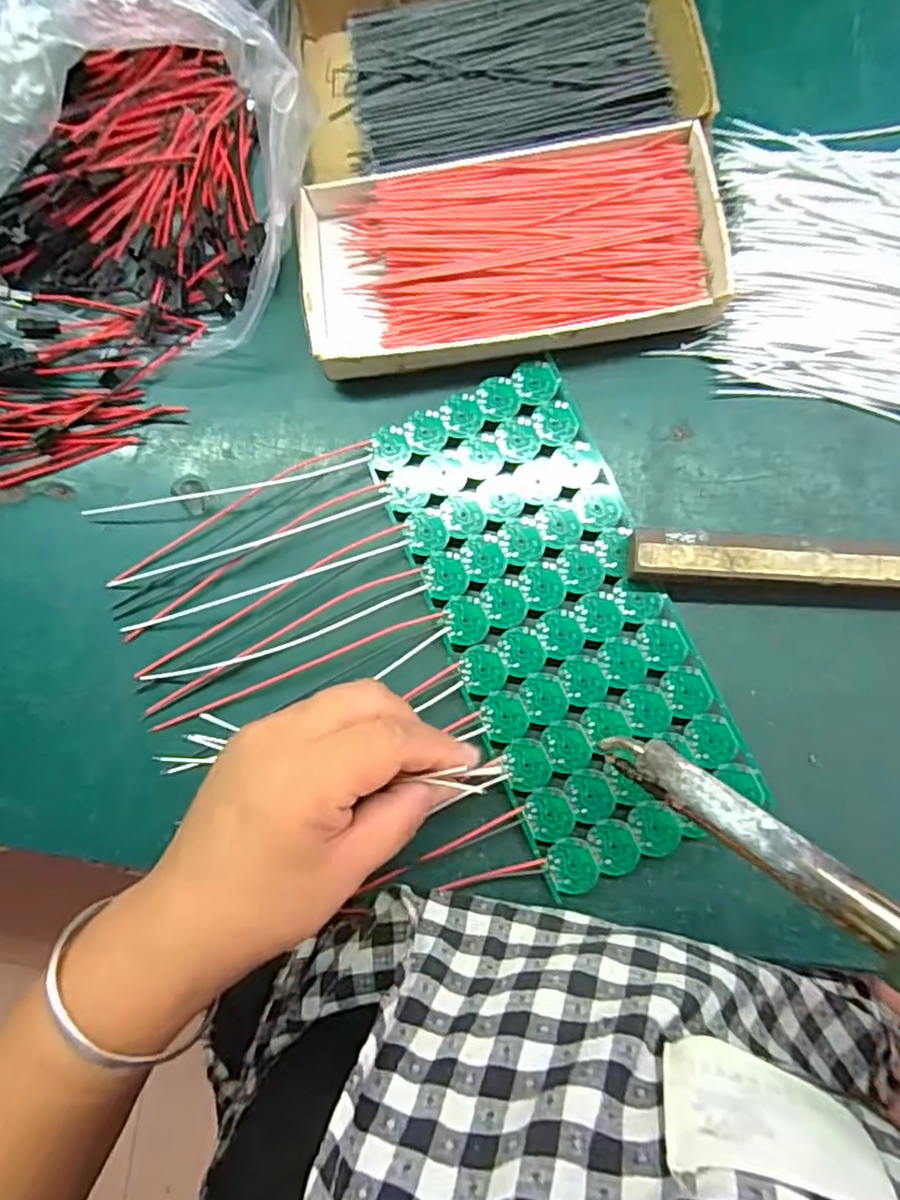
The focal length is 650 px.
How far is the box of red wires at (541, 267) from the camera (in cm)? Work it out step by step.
Edge pixels: (301, 289), (726, 220)
Physical size ≈ 19.9 cm
Apparent size = sqrt((726 - 301)^2 + (289 - 220)^2) = 431 px
Distance = focal length * physical size / apparent size = 650 * 19.9 / 431 = 30.0 cm
